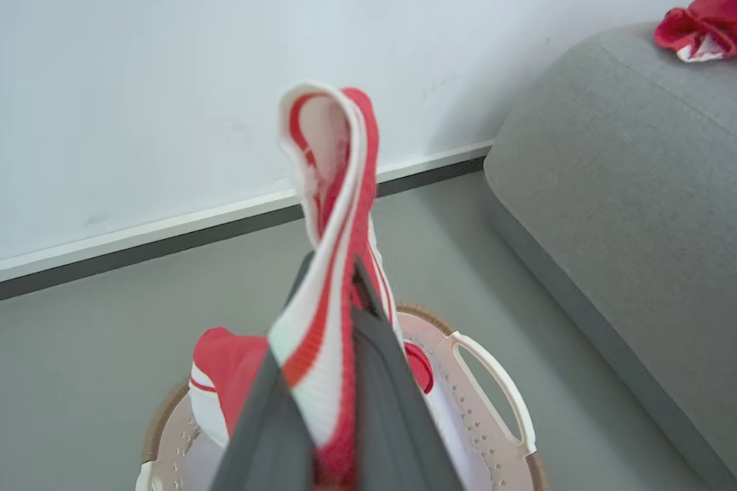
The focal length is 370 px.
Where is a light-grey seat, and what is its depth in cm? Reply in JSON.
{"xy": [648, 166], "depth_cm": 36.4}
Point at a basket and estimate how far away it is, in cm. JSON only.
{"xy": [509, 453], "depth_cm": 32.0}
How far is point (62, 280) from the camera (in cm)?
52.1
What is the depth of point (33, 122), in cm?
36.1
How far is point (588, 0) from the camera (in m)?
0.535
